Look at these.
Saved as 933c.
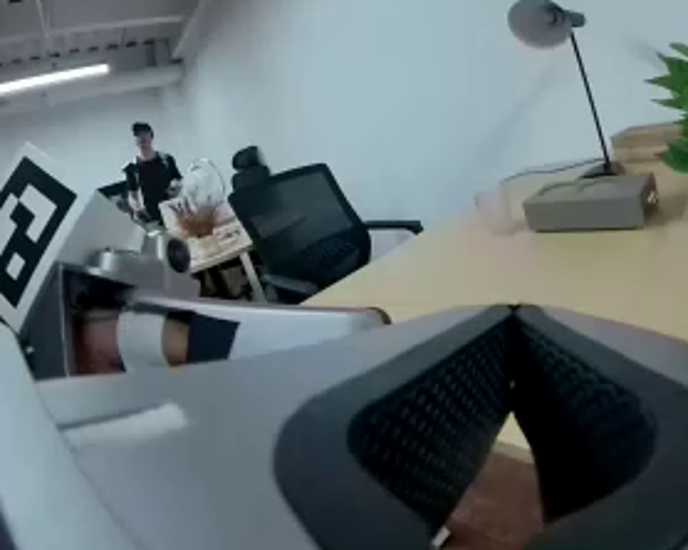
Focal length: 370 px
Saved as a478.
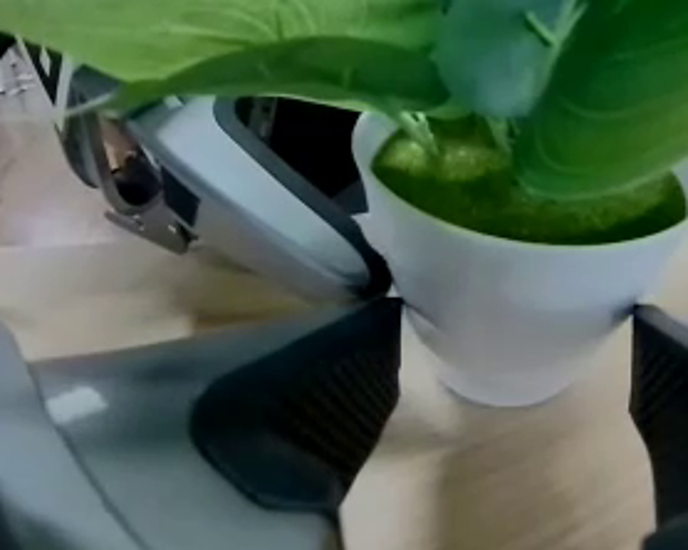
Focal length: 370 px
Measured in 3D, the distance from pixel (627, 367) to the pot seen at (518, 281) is 0.11 m.
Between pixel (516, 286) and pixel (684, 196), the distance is 0.05 m.
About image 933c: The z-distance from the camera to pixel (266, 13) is 2.13 m.
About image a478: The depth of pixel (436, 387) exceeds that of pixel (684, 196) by 0.09 m.
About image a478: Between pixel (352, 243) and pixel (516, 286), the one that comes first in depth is pixel (516, 286).
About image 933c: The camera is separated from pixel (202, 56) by 3.41 m.
